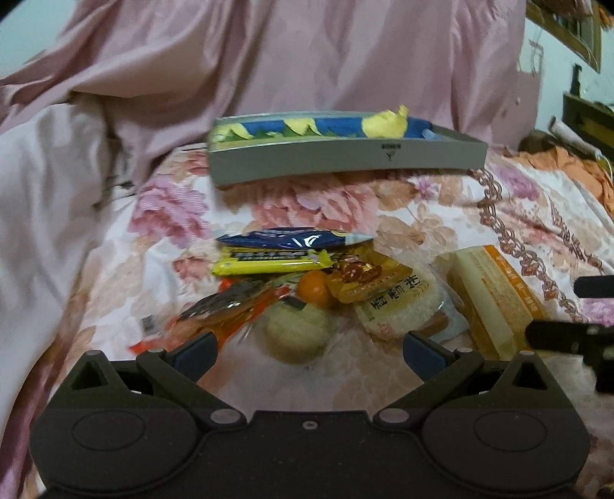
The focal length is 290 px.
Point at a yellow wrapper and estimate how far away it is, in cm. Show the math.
Pixel: (237, 260)
Opposite edges: (217, 261), (329, 256)
Size in the image = sqrt((329 - 217)^2 + (261 - 256)^2) = 112 px
Physical size: about 10.7 cm
Depth = focal length * physical size / size in the image = 290 * 10.7 / 112 = 27.7 cm
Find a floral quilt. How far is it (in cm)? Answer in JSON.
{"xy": [154, 257], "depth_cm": 26.5}
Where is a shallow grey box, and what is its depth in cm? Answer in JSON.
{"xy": [459, 151], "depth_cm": 30.1}
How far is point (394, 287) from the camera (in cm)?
22.6
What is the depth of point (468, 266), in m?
0.227
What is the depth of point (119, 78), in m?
0.237
